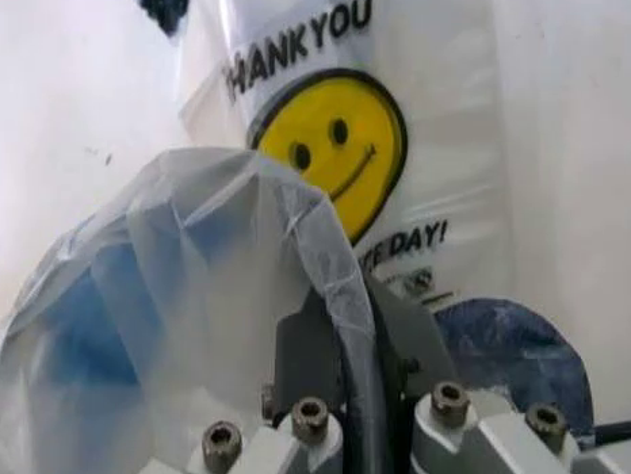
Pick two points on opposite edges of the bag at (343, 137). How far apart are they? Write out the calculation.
Real span ≈ 27.5 cm
Endpoints: (191, 137), (501, 137)
Span in pixels = 501 − 191 = 310 px
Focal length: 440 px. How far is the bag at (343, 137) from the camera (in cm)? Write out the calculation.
Distance from the camera = focal length × real span ÷ span in pixels = 440 × 27.5 ÷ 310 = 39.0 cm
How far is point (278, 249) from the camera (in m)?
0.130
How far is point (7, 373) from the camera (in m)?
0.171
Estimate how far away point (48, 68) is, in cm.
43.6
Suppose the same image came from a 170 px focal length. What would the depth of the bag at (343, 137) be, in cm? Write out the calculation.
Distance from the camera = focal length × real span ÷ span in pixels = 170 × 27.5 ÷ 310 = 15.1 cm
